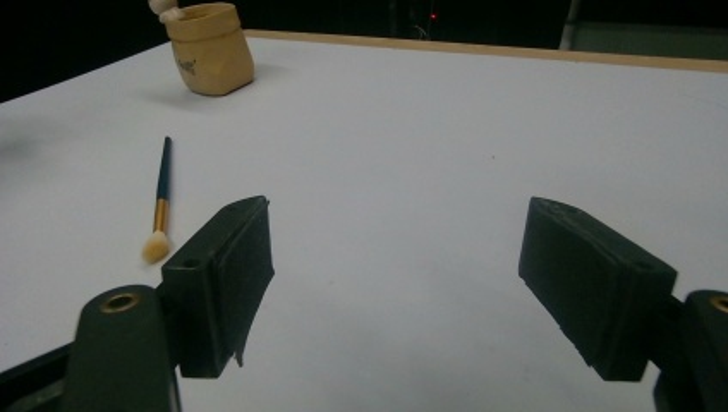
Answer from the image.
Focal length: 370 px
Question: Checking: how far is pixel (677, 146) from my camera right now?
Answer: Looks like 23.4 cm.

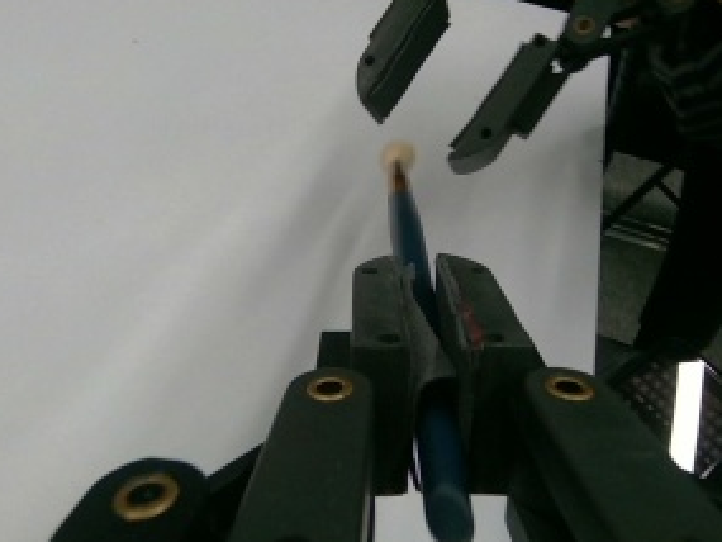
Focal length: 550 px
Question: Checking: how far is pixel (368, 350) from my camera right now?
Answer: Looks like 7.7 cm.

